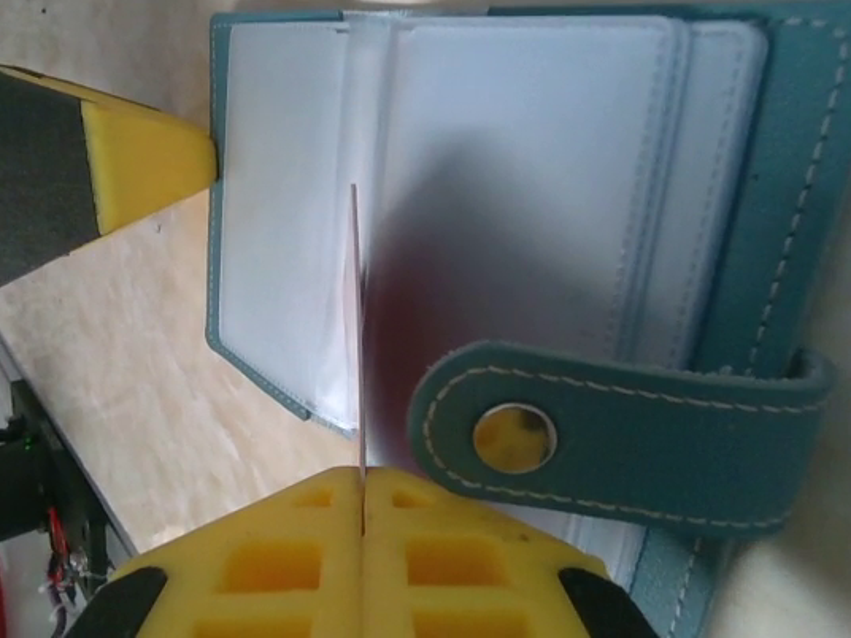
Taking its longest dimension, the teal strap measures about 4.6 cm.
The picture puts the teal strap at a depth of 7.1 cm.
